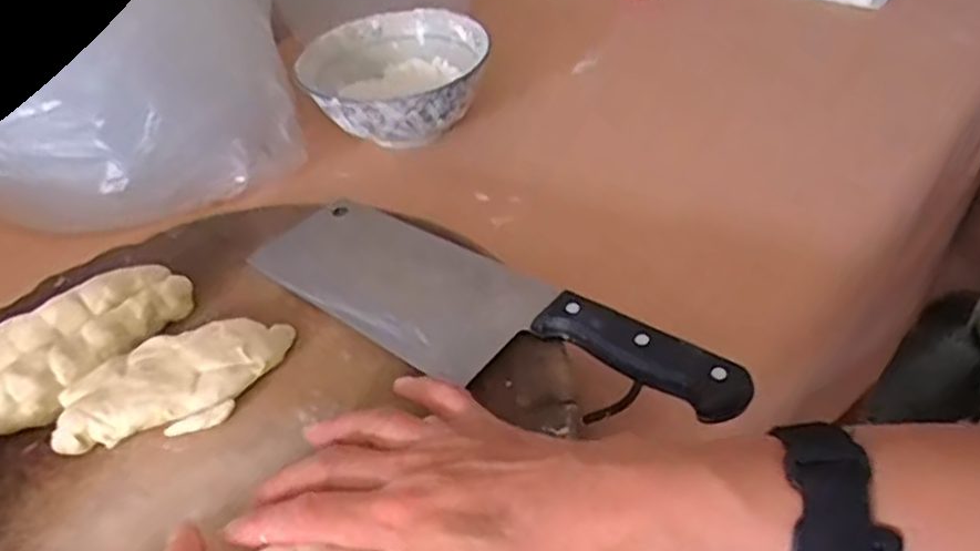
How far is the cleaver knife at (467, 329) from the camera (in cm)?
39.9
